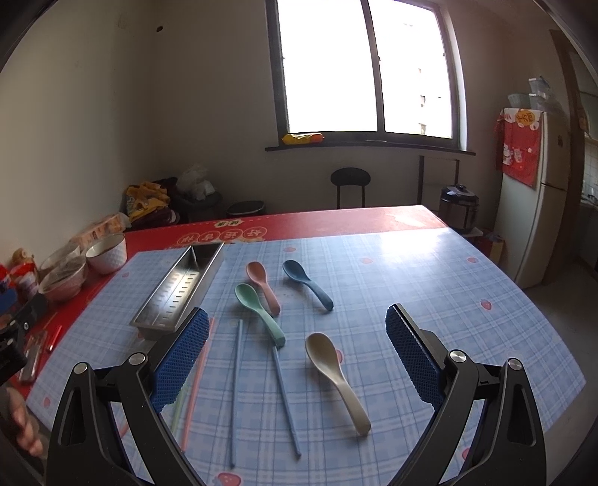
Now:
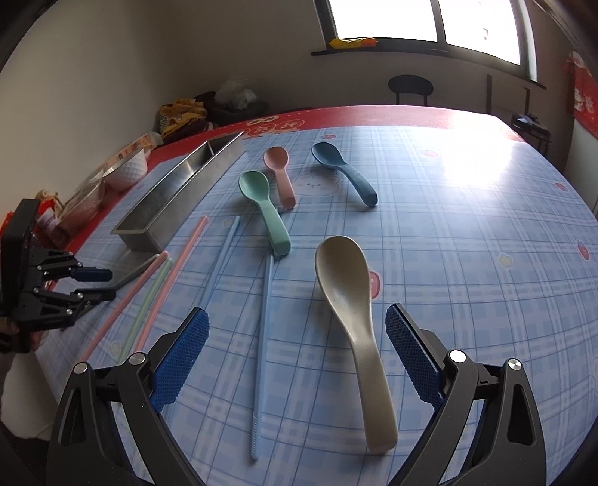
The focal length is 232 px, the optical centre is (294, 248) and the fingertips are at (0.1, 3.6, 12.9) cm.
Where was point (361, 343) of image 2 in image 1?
[340, 384]
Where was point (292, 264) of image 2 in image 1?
[288, 350]
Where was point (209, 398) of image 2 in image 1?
[259, 431]
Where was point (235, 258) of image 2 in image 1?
[248, 349]
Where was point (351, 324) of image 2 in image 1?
[332, 376]
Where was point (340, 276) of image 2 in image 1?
[320, 353]
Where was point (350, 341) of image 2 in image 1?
[334, 384]
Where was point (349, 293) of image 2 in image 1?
[327, 362]
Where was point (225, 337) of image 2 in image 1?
[258, 396]
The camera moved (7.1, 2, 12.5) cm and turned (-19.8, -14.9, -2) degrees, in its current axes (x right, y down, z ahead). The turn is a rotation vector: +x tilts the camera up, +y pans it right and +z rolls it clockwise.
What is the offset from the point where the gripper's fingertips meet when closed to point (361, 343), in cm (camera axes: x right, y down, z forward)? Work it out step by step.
In image 1: (340, 384)
Lens distortion: too large to triangulate
Depth ≈ 11.5 cm
Right of the camera ≈ 3.6 cm
Down from the camera ≈ 5.1 cm
Offset = (right, down, depth) − fingertips = (3.6, 5.1, 11.5) − (0.1, 3.6, 12.9) = (3.5, 1.5, -1.4) cm
Would the fingertips close on that exact spot? maybe
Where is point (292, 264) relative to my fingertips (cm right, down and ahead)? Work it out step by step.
In image 1: (288, 350)
Lens distortion: small
Without the rotation = (288, 350) rotated by (19.8, 14.9, 2) degrees = (346, 266)
Parallax in x = 346 − 292 = 54 px
Pixels from centre = 346 − 294 = 52 px
Depth = (focal length × move right − pixels from centre × move ahead) / parallax = (232 × 7.1 − 52 × 12.5) / 54 = (1647.2 − 650) / 54 = 997.2 / 54 = 18.5 cm
Right of the camera = (x − centre x) × depth / focal length = (292 − 294) × 18.5 / 232 = -0.2 cm
Down from the camera = (y − centre y) × depth / focal length = (264 − 248) × 18.5 / 232 = 1.3 cm
Offset = (right, down, depth) − fingertips = (-0.2, 1.3, 18.5) − (0.1, 3.6, 12.9) = (-0.3, -2.3, 5.6) cm
Would the fingertips close on that exact spot? no
